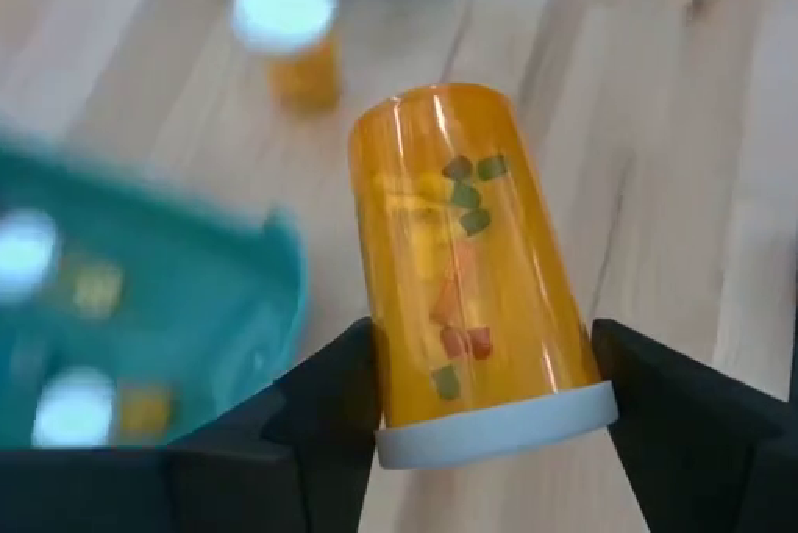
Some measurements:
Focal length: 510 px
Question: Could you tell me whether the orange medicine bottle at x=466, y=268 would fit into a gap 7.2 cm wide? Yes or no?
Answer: Yes

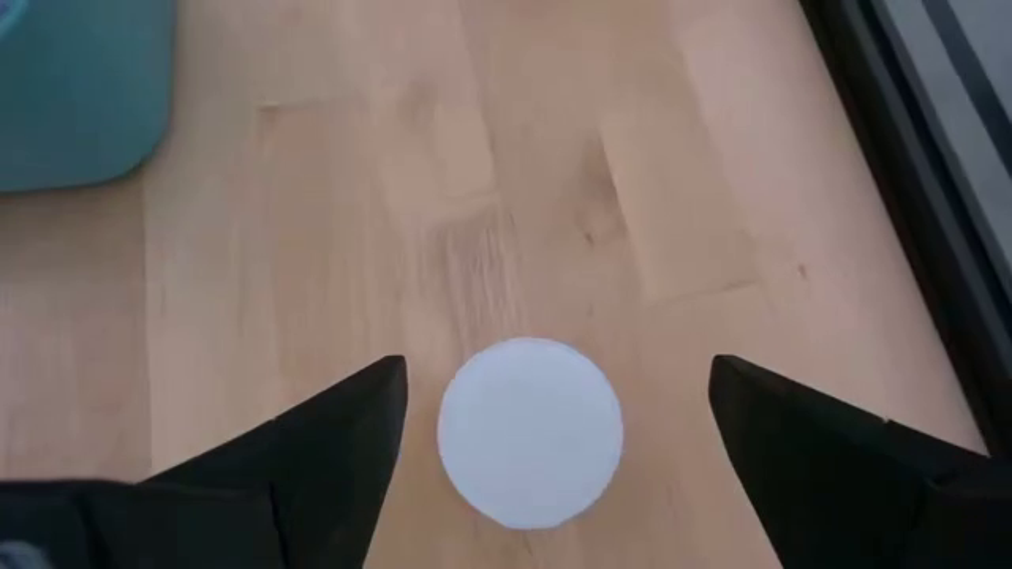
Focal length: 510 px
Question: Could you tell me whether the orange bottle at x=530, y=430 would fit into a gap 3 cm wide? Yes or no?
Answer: No

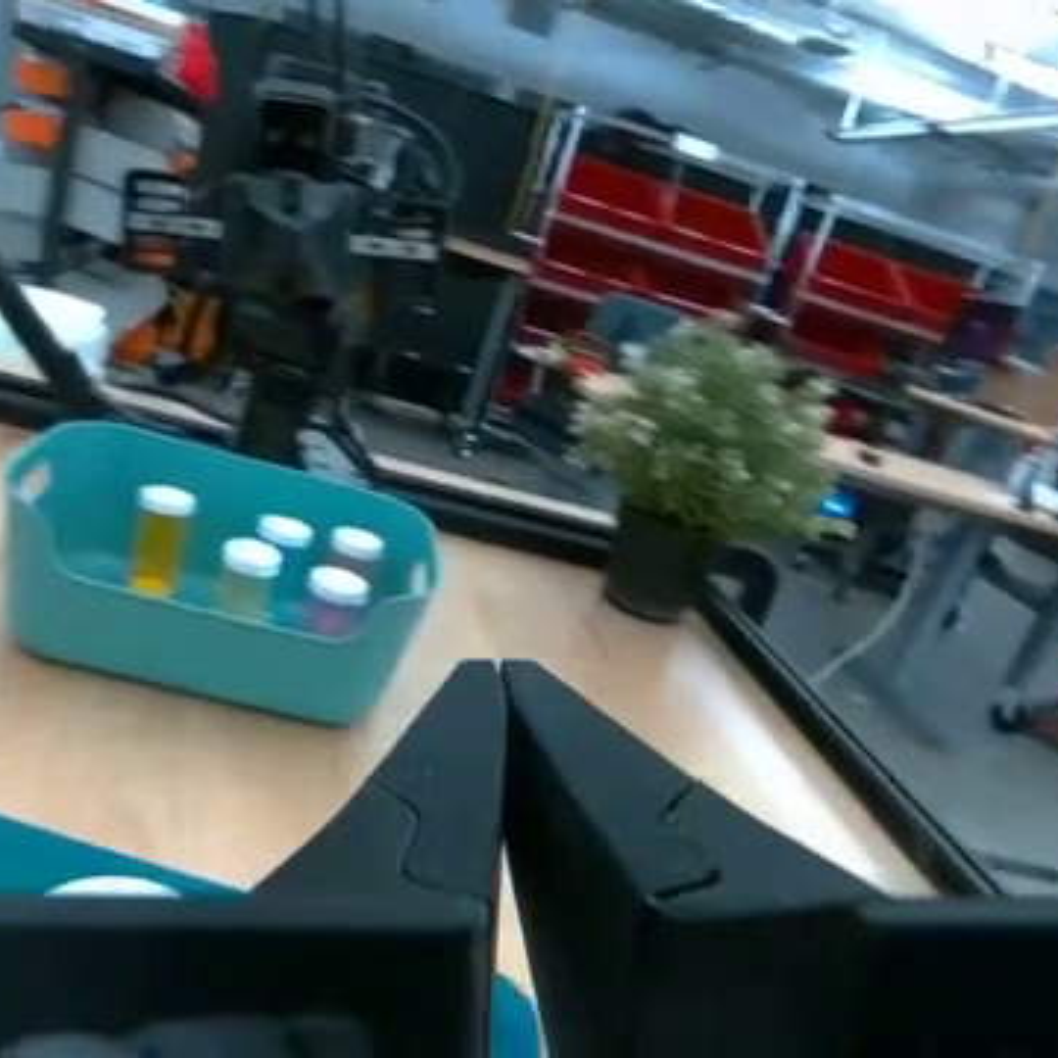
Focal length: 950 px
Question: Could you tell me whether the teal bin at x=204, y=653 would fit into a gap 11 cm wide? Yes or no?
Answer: No

